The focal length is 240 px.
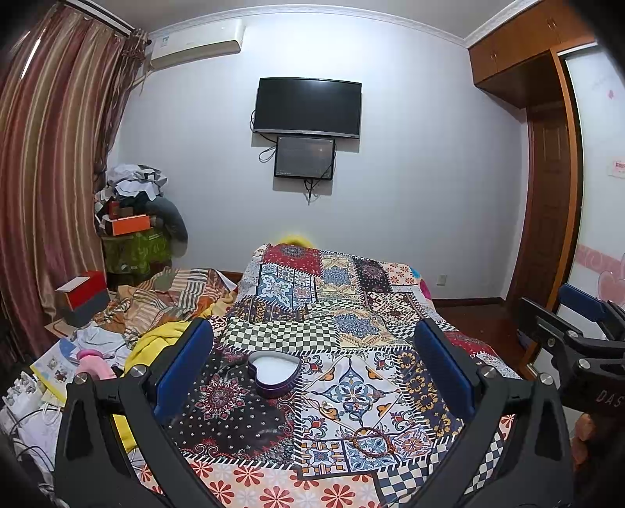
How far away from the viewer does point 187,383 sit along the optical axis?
7.6cm

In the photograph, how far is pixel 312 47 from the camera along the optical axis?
1338 millimetres

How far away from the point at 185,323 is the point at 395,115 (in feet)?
5.892

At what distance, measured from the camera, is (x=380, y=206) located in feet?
5.520

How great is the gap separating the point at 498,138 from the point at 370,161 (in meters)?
1.329

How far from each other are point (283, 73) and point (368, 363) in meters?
1.845

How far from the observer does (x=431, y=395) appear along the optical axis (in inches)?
12.42

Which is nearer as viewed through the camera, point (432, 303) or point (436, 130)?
point (432, 303)

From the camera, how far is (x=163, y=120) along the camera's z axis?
1464 millimetres

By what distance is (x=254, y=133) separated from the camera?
5.028 feet

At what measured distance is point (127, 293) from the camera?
2.653 ft

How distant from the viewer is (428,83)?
140.7 cm

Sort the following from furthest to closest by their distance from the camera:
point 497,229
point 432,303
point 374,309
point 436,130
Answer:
point 497,229, point 436,130, point 432,303, point 374,309

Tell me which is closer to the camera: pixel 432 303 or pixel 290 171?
pixel 432 303

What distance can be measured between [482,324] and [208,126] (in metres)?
2.711

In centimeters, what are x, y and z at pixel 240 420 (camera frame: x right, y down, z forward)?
(-11.1, 25.6, 28.6)

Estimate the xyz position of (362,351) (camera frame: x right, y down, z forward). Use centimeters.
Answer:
(10.3, 20.7, 46.4)

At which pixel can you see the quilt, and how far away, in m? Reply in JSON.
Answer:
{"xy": [344, 313], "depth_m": 0.654}
